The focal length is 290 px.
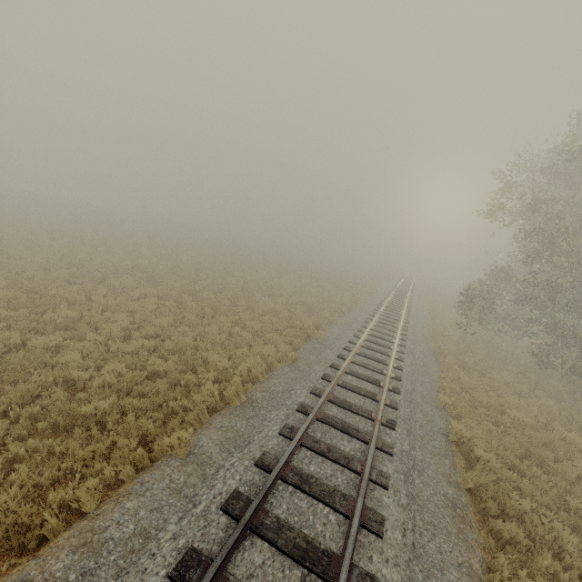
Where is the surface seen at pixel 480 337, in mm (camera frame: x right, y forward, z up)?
(13612, 20891, -3362)

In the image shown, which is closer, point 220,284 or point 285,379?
point 285,379

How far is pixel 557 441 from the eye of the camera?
944 centimetres

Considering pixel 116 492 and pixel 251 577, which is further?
pixel 116 492

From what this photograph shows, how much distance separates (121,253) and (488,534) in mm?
25016

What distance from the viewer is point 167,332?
1081 centimetres

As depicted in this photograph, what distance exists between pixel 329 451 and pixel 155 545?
361cm

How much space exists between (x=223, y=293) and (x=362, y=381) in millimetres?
10445

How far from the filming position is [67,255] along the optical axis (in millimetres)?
17969

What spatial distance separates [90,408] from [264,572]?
4862 millimetres

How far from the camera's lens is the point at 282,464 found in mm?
5566

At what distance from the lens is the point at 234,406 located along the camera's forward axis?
756cm

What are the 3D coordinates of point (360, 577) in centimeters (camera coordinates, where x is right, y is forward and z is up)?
(99, 415, -409)

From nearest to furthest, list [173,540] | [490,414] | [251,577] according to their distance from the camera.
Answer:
1. [251,577]
2. [173,540]
3. [490,414]

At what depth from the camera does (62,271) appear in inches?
585

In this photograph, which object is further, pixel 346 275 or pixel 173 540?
pixel 346 275

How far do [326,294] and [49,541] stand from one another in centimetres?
2132

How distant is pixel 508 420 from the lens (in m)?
10.4

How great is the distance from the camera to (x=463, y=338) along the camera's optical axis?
67.9 feet

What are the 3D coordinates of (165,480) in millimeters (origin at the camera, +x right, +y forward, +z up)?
(-2212, 5148, -3355)

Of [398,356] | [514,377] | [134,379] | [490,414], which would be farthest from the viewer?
[514,377]
